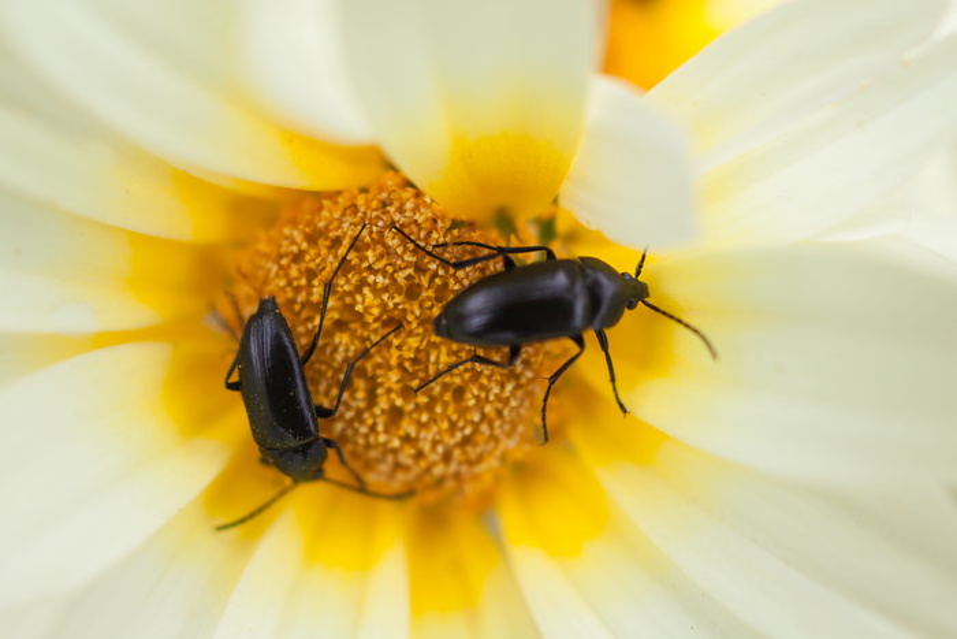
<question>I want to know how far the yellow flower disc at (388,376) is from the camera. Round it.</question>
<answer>6 cm</answer>
